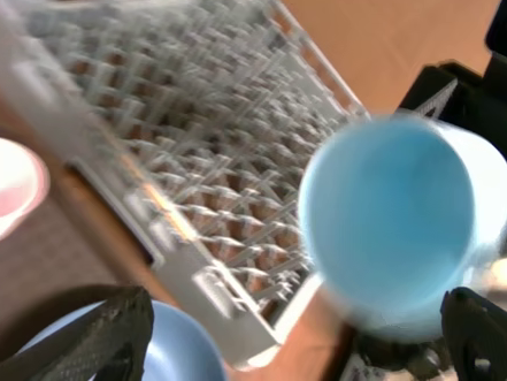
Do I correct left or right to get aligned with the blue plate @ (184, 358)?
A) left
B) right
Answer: A
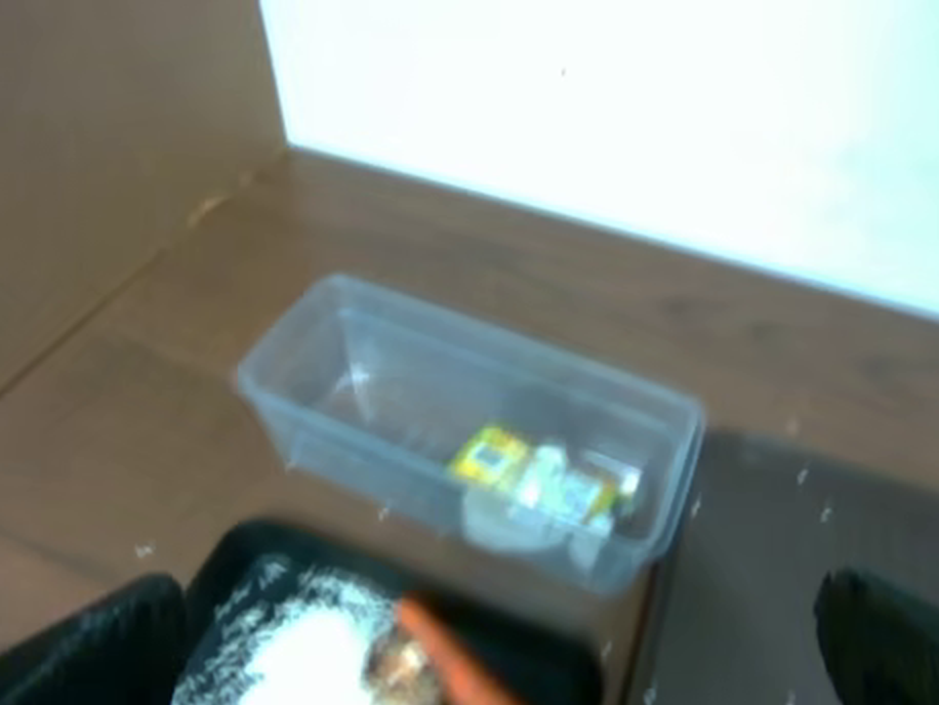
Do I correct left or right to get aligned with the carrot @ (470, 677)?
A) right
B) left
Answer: B
